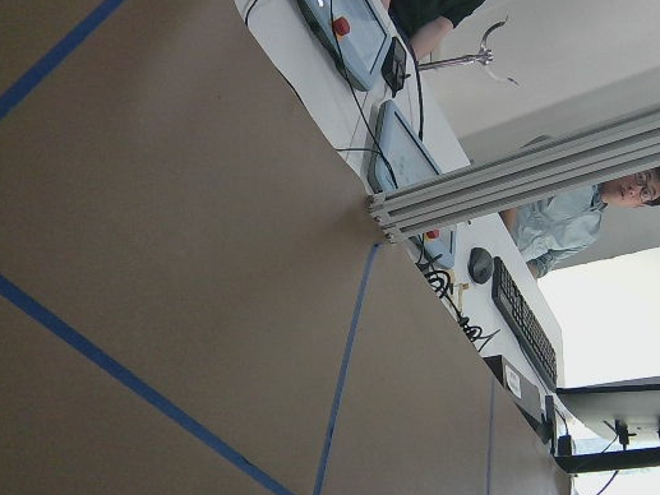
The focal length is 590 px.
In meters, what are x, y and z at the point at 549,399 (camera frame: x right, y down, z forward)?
(0.540, 0.376, 1.436)

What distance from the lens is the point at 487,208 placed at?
71.6 centimetres

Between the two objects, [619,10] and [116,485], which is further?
[619,10]

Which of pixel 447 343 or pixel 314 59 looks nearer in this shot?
pixel 447 343

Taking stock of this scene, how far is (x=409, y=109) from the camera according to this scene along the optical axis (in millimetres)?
1272

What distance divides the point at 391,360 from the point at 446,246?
0.491 metres

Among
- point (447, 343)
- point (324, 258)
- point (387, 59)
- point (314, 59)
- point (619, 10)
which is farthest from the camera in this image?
point (619, 10)

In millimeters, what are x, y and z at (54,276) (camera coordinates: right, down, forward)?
(-177, 19, 389)

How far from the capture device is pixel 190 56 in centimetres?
55.6

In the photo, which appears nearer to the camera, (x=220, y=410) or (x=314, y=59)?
(x=220, y=410)

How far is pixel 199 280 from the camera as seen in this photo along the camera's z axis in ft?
1.622

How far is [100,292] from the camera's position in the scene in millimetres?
414

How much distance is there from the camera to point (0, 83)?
39.2cm

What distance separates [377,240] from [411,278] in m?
0.099

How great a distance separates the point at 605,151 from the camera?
2.042 feet

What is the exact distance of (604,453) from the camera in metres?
1.322

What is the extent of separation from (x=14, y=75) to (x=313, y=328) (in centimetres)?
34.3

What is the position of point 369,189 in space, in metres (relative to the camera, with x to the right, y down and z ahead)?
(0.068, -0.100, 1.022)

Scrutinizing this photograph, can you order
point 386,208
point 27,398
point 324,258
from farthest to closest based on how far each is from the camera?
point 386,208
point 324,258
point 27,398

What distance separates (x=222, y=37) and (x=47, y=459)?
1.390 ft

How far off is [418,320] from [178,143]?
1.434 ft

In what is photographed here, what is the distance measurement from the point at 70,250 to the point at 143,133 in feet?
0.414

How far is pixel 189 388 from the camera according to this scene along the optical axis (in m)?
0.457
